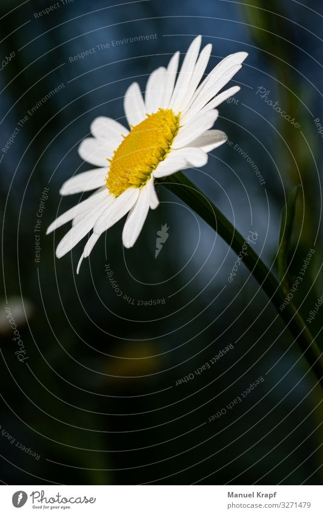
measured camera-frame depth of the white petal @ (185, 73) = 12.1 cm
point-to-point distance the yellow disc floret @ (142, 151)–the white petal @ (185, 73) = 1.6 cm
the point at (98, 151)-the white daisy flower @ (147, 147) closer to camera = the white daisy flower @ (147, 147)
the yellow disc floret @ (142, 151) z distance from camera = 11.7 cm
